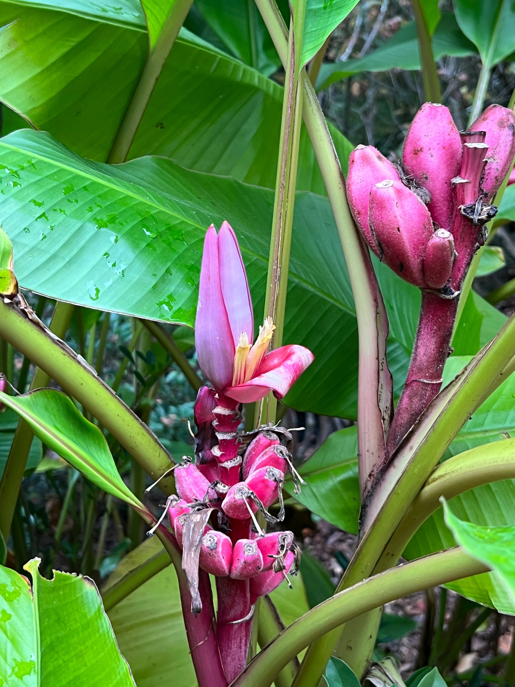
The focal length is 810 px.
**Question:** Is the immature pink banana at column 434, row 157 small enough across to fit a 1 cm opening?
**Answer:** no

**Question:** How far does the camera sit from the broad green leaf at column 402, row 52, in cm? Roughly is fine.
**Answer:** roughly 86 cm

**Question:** What's the camera depth reading for the pink stem at column 432, row 336, in cm? Roughly is fine.
**Answer:** roughly 44 cm

**Question:** Camera-to-immature pink banana at column 434, row 157 range, in cm? Roughly is fine.
**Answer:** roughly 42 cm

